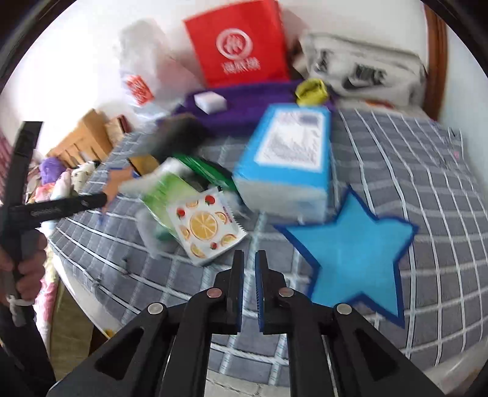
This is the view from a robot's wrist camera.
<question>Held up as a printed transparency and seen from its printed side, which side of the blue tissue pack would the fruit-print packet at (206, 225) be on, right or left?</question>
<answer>Left.</answer>
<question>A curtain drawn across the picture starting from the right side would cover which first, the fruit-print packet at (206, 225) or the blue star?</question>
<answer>The blue star.</answer>
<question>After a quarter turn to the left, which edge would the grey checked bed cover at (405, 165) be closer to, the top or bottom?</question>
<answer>Top.</answer>
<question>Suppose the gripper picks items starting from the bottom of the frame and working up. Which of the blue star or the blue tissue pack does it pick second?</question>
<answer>The blue tissue pack.</answer>
